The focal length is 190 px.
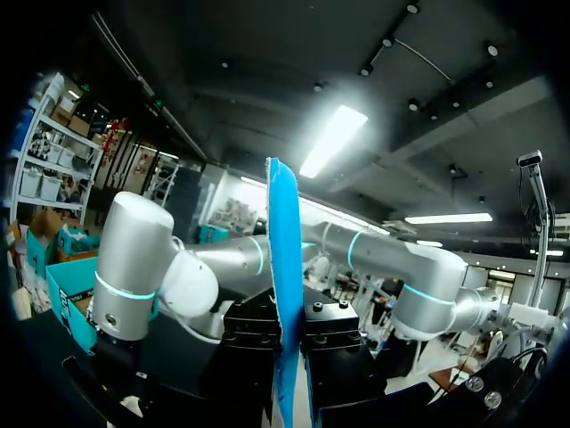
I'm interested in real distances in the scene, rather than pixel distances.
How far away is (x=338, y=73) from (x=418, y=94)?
0.871m

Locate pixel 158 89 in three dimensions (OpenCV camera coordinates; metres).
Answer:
(-2.230, -2.181, 2.011)

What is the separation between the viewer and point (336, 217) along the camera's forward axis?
447.6cm

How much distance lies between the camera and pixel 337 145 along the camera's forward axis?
80.07 inches

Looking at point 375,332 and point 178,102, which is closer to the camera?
point 375,332

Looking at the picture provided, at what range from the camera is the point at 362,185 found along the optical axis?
3671 millimetres

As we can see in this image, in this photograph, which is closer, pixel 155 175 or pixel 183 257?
pixel 183 257

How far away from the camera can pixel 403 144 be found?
1.912 m

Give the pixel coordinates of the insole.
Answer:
(285, 268)

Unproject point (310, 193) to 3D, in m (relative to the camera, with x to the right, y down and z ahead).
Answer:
(0.469, -0.591, 4.295)

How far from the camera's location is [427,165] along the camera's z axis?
2247 millimetres

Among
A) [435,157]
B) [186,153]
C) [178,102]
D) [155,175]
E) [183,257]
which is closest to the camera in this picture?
[183,257]

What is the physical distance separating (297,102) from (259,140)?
1.386 m

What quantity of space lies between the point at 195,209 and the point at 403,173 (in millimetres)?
3035

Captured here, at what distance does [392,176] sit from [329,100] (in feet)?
5.778

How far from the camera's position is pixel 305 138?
9.435 ft

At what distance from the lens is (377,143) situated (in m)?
2.328

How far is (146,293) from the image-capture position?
0.545 ft
